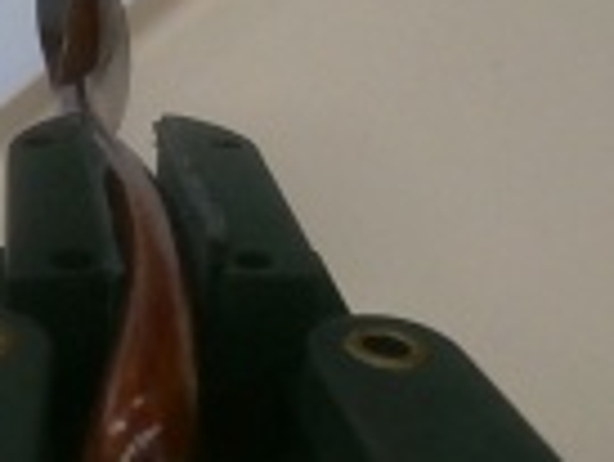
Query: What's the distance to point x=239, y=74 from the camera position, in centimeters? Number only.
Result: 28.2
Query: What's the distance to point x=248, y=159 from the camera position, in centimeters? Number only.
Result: 11.4
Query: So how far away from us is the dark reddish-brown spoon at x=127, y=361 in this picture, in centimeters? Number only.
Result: 8.3
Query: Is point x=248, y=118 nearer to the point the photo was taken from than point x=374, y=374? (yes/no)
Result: no
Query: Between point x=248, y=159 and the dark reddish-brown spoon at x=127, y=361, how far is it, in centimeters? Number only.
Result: 3.8
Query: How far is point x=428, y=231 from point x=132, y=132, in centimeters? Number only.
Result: 8.5
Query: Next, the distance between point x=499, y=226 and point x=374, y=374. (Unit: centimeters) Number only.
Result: 17.3
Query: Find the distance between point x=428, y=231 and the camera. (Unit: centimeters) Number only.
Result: 24.7
